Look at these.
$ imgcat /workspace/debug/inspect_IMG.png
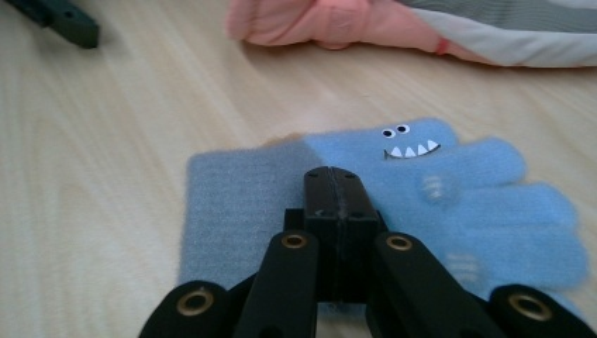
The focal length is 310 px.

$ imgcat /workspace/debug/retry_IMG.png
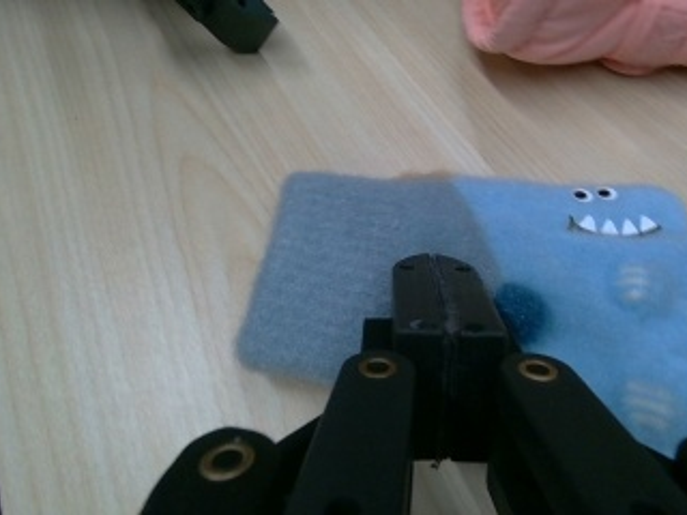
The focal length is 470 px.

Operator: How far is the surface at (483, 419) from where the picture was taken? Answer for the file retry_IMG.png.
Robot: 7.4 cm.
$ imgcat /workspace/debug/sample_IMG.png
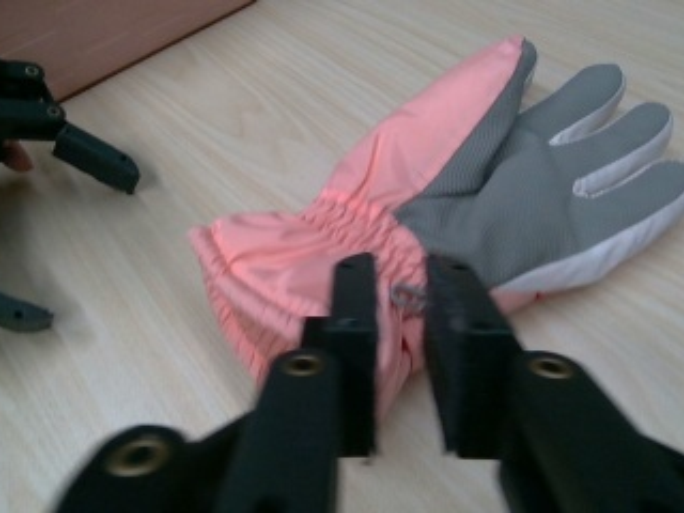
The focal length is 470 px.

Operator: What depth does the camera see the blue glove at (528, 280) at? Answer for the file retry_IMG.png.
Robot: 9.7 cm.
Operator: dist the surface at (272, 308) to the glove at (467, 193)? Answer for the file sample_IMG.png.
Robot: 9.2 cm.
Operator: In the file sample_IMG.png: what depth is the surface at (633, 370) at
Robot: 16.8 cm.
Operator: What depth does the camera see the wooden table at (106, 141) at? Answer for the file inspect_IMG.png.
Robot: 14.1 cm.
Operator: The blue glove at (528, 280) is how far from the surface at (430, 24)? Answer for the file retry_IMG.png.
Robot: 11.7 cm.
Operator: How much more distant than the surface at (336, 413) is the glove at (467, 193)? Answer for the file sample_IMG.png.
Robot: 11.6 cm.
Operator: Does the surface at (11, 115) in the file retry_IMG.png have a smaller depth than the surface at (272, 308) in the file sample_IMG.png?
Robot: No.
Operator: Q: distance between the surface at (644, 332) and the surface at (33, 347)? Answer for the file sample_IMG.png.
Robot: 25.7 cm.
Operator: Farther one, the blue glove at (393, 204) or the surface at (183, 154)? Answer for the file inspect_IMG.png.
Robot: The surface at (183, 154).
